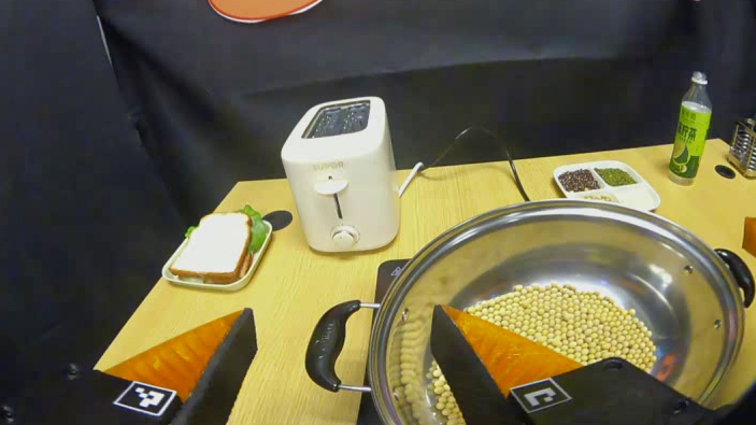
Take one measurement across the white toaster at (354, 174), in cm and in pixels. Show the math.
Physical span: about 12.3 cm
Edges: (288, 184), (395, 168)
Span in pixels = sqrt((395 - 288)^2 + (184 - 168)^2) = 108 px
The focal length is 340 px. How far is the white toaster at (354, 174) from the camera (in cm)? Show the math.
Distance from the camera = focal length * physical span / span in pixels = 340 * 12.3 / 108 = 38.7 cm
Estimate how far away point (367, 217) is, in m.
0.400
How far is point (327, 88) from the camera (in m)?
0.627
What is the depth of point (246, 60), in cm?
60.8
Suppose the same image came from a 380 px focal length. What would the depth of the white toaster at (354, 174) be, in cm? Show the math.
Distance from the camera = focal length * physical span / span in pixels = 380 * 12.3 / 108 = 43.3 cm
